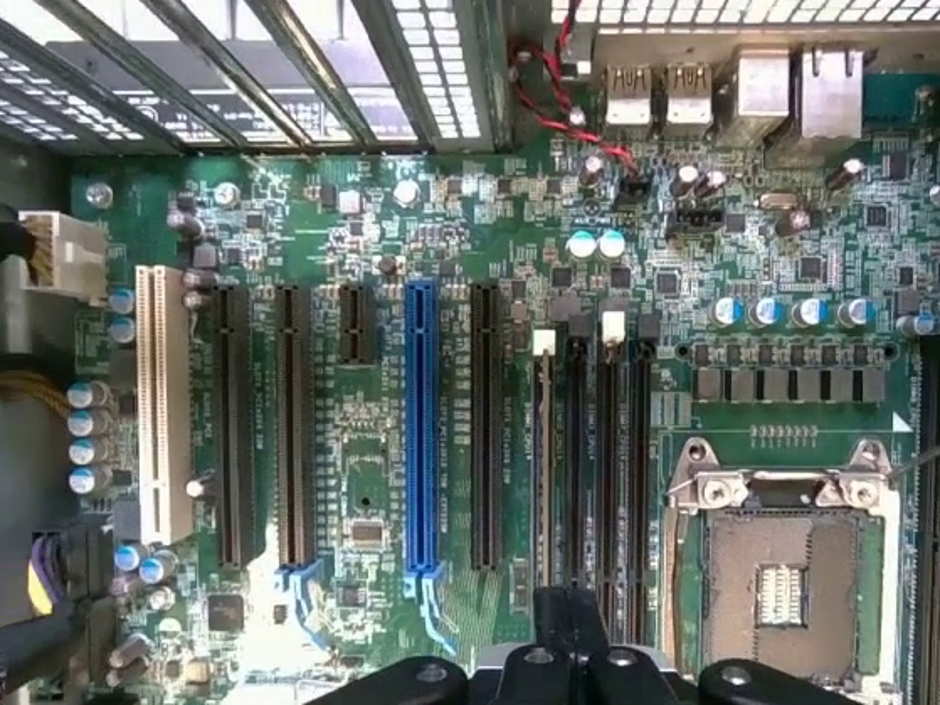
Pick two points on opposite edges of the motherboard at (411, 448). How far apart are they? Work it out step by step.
True size ≈ 27.0 cm
Opposite edges: (87, 466), (921, 420)
Size in pixels = √((921 - 87)² + (466 - 420)²) = 835 px
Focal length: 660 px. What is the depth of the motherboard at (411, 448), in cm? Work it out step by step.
Depth = focal length × true size / size in pixels = 660 × 27.0 / 835 = 21.3 cm
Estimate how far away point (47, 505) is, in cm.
21.0
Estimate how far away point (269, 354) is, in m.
0.215
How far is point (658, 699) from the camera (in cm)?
9.4
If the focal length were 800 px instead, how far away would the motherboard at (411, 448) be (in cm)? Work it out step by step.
Depth = focal length × true size / size in pixels = 800 × 27.0 / 835 = 25.9 cm
